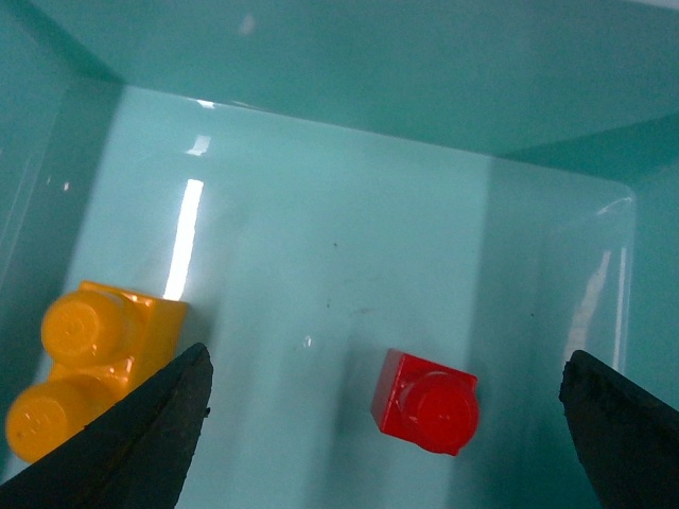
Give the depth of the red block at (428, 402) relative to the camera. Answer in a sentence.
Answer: The depth is 0.143 m.
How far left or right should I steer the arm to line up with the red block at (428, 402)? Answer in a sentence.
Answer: It comes to 0.019 m right.
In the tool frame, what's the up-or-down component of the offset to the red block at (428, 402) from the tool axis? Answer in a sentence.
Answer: You need 0.041 m down.
